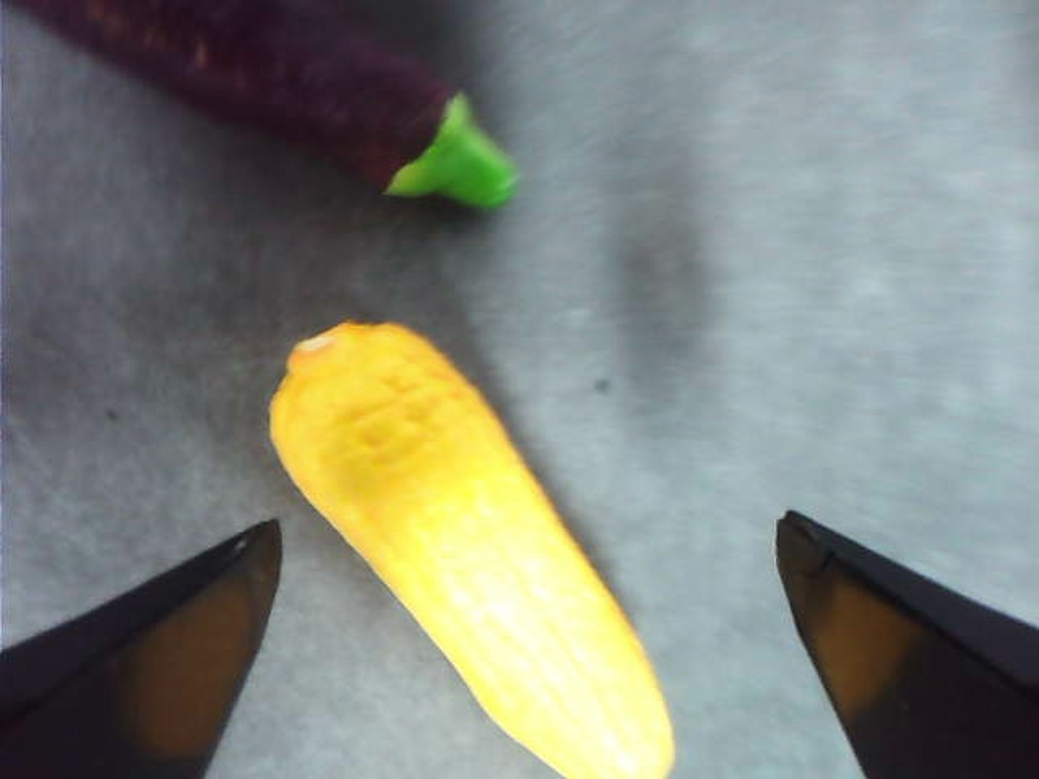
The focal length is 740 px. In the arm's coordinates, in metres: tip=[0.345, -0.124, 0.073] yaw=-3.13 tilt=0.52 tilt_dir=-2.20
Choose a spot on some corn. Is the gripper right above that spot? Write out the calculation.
Corn: at (465, 554)
Spot straight below the gripper: (494, 524)
Gap right in the image ~ -0.006 m
Gap up in the image ~ -0.006 m
Image right, in the arm's axes = (cos(yaw), sin(yaw)) = (cos(-3.13), sin(-3.13)) = (-1.000, -0.012)
Image up, in the arm's axes = (-sin(yaw), cos(yaw)) = (0.012, -1.000)
Move = gap right * image right + gap up * image up = -0.006 * (-1.000, -0.012) + (-0.006) * (0.012, -1.000) = (0.006, 0.006) m
Goal = tip + move = (0.345, -0.124) + (0.006, 0.006) = (0.351, -0.118) m
Length of the move = sqrt(0.006**2 + 0.006**2) = 0.008 m
Lined up (within 0.02 m)? 0.008 < 0.02, so yes
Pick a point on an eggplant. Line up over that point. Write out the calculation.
Eggplant: at (258, 72)
Spot straight below the gripper: (494, 524)
Gap right in the image ~ -0.048 m
Gap up in the image ~ 0.095 m
Image right, in the arm's axes = (cos(yaw), sin(yaw)) = (cos(-3.13), sin(-3.13)) = (-1.000, -0.012)
Image up, in the arm's axes = (-sin(yaw), cos(yaw)) = (0.012, -1.000)
Move = gap right * image right + gap up * image up = -0.048 * (-1.000, -0.012) + 0.095 * (0.012, -1.000) = (0.049, -0.094) m
Goal = tip + move = (0.345, -0.124) + (0.049, -0.094) = (0.394, -0.218) m
Length of the move = sqrt(0.049**2 + (-0.094)**2) = 0.106 m
Lined up to begin with (within 0.02 m)? 0.106 >= 0.02, so no
